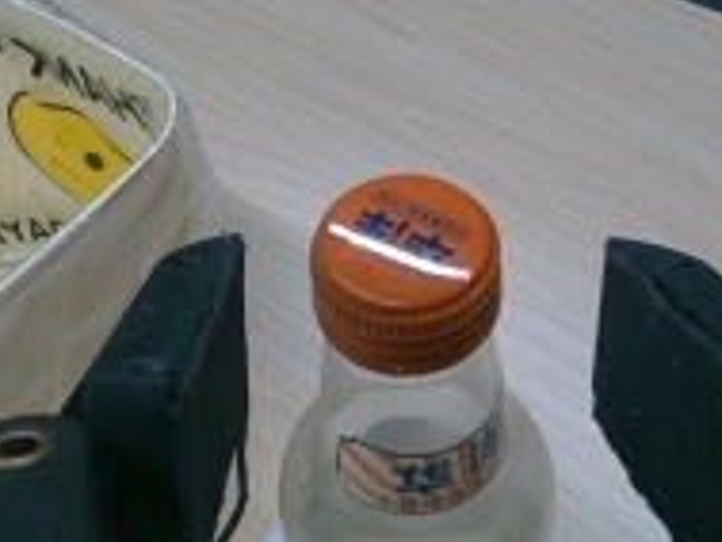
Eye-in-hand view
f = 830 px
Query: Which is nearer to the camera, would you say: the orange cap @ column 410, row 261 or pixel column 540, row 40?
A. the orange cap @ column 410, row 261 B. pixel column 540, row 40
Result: A. the orange cap @ column 410, row 261
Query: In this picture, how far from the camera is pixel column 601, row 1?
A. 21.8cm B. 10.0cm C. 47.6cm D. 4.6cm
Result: C. 47.6cm
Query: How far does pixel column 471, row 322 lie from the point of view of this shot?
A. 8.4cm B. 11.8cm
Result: B. 11.8cm
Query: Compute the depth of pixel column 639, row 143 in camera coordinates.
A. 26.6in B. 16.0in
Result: B. 16.0in
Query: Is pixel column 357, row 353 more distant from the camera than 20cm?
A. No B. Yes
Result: A. No
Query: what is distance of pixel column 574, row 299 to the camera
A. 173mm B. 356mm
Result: B. 356mm
